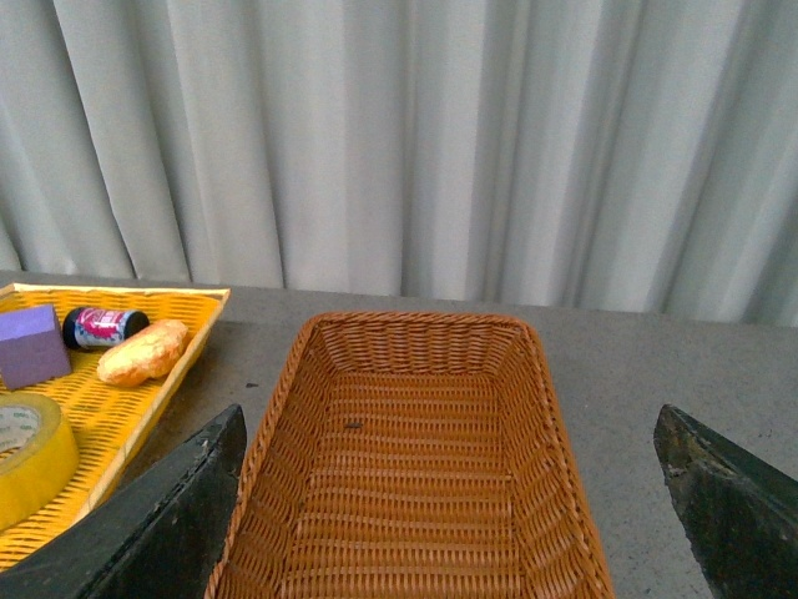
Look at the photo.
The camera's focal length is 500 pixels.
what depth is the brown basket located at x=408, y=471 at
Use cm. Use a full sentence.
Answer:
The brown basket sits 41.9cm from the camera.
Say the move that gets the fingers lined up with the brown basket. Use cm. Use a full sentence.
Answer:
The horizontal and vertical correction to target the brown basket is 0.1cm left and 26.1cm down.
